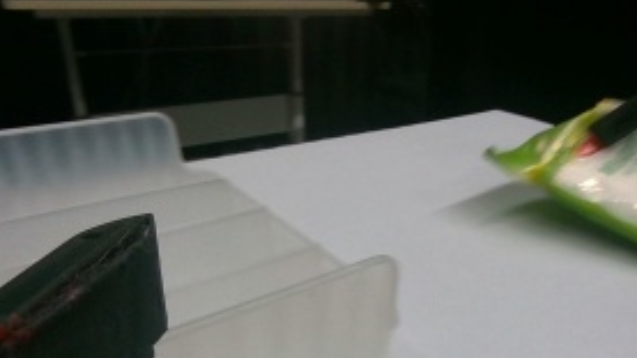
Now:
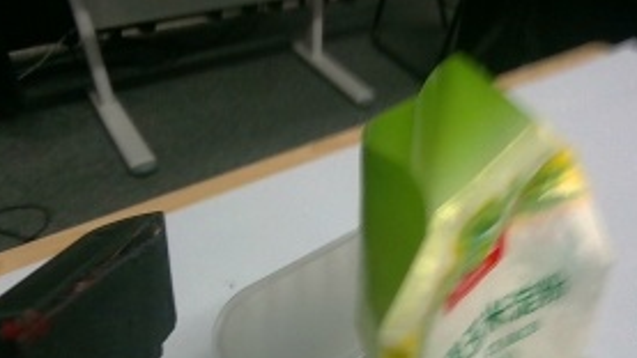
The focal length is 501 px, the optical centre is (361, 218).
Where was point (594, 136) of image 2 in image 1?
[426, 155]
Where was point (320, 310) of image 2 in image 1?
[63, 177]
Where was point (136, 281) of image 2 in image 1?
on the gripper
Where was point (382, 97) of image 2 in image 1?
hidden
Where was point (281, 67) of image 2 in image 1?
hidden
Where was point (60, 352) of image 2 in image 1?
on the gripper
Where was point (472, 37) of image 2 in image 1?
hidden
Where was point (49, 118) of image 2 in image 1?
hidden
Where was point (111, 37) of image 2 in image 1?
hidden
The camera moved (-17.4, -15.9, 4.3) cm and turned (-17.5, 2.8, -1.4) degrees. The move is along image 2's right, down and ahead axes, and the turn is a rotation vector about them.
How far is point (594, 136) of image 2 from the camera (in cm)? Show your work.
In image 1: (426, 155)
Lens distortion: small
With the camera's turn undone = (426, 155) rotated by (17.5, -2.8, 1.4) degrees = (409, -10)
Shift in x = 409 − 594 = -185 px
Pixels from centre = 409 − 361 = 48 px
Depth = (focal length × move right − pixels from centre × move ahead) ÷ shift = (501 × (-17.4) − 48 × 4.3) ÷ (-185) = (-8717.4 − 206.4) ÷ (-185) = -8923.8 ÷ (-185) = 48.2 cm
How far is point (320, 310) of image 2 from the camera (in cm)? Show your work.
In image 1: (63, 177)
Lens distortion: small
With the camera's turn undone = (63, 177) rotated by (17.5, -2.8, 1.4) degrees = (6, 1)
Shift in x = 6 − 320 = -314 px
Pixels from centre = 6 − 361 = -355 px
Depth = (focal length × move right − pixels from centre × move ahead) ÷ shift = (501 × (-17.4) − (-355) × 4.3) ÷ (-314) = (-8717.4 − (-1526.5)) ÷ (-314) = -7190.9 ÷ (-314) = 22.9 cm
